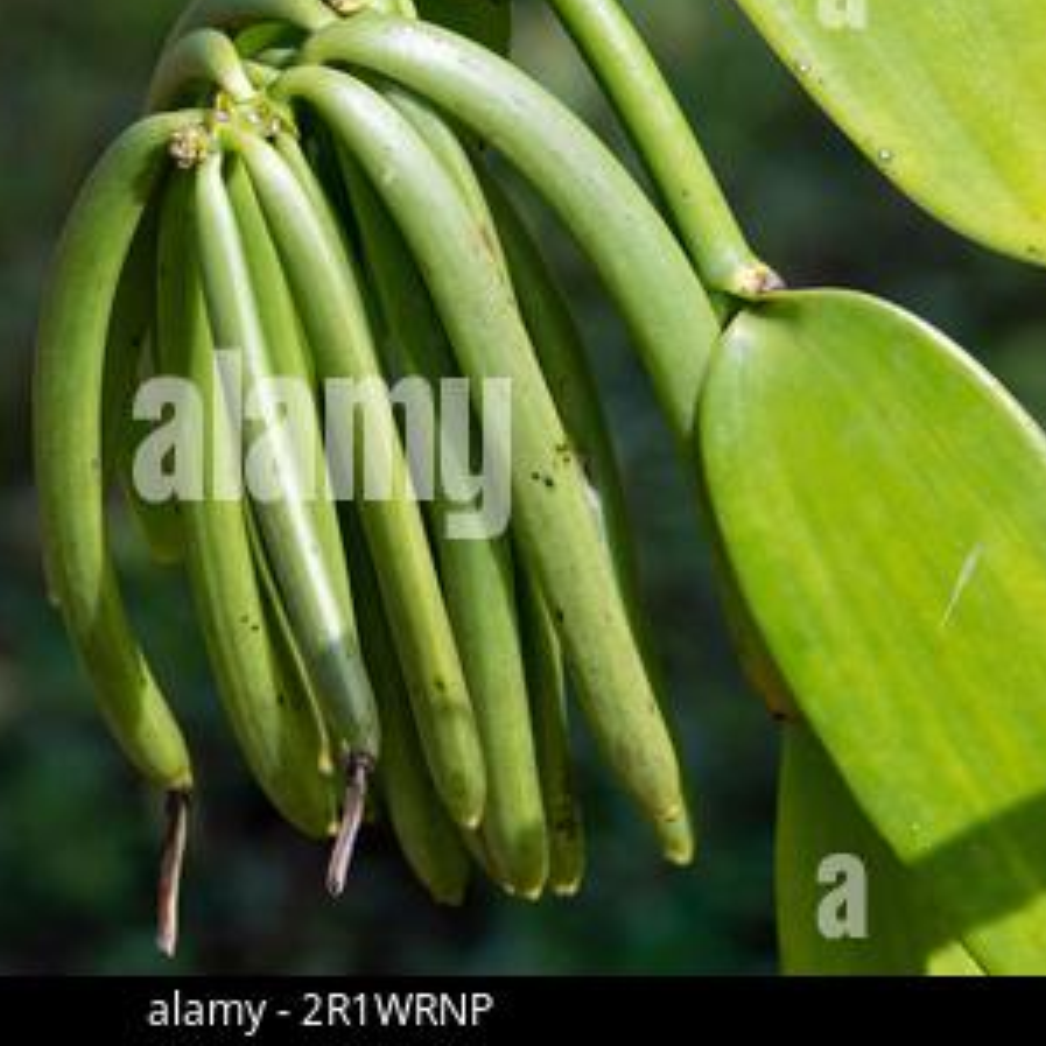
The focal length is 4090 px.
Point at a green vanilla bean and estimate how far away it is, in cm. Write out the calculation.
Location: (529, 442)
Endpoints: (341, 29), (690, 855)
Size in the image = √((690 − 341)² + (855 − 29)²) = 897 px
Real size ≈ 14.7 cm
Distance from the camera = focal length × real size ÷ size in the image = 4090 × 14.7 ÷ 897 = 67.0 cm
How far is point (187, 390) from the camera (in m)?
0.686
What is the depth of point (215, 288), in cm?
66.5
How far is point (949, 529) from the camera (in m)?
0.658
